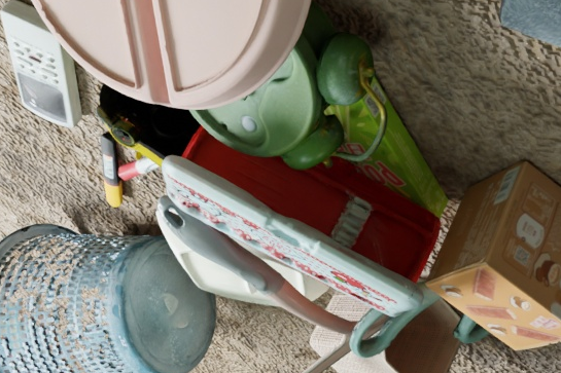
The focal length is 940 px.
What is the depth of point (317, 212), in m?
0.630
